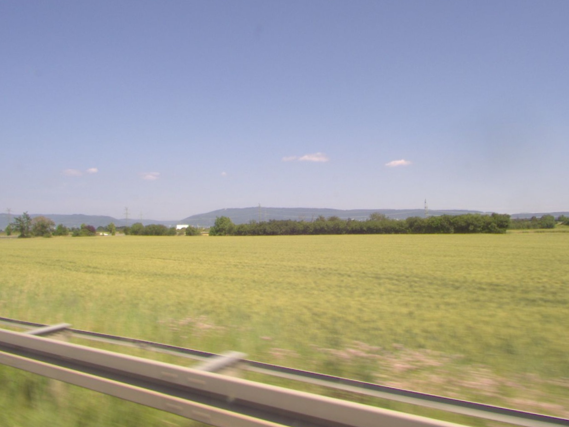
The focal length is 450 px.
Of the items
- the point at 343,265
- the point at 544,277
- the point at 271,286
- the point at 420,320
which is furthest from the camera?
the point at 343,265

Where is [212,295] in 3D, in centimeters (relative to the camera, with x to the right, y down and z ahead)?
(-226, 247, 1421)

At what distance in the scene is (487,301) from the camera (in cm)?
1413

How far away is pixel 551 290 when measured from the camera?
17.4m

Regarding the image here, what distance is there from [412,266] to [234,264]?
39.1ft

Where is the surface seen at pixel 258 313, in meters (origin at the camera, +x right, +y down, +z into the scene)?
(-0.59, 2.25, 10.49)

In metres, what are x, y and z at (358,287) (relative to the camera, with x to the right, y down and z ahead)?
(3.07, 2.93, 18.53)

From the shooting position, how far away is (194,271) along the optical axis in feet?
84.9

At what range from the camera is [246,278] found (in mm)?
21872

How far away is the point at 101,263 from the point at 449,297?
24.8 m

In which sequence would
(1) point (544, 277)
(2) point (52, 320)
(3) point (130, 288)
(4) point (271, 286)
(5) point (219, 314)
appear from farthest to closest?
(1) point (544, 277), (4) point (271, 286), (3) point (130, 288), (5) point (219, 314), (2) point (52, 320)

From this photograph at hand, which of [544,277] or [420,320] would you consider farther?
[544,277]

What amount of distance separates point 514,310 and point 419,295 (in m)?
3.72

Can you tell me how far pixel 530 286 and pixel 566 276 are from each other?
18.6 feet

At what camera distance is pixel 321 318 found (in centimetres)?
998

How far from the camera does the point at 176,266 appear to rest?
95.6ft

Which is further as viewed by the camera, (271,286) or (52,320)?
(271,286)

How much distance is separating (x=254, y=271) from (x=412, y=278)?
9.00m

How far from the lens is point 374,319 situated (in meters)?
9.65

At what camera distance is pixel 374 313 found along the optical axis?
1072 cm

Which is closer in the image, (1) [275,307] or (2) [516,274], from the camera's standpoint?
(1) [275,307]

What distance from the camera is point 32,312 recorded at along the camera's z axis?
7.12 metres

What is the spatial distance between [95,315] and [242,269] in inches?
788
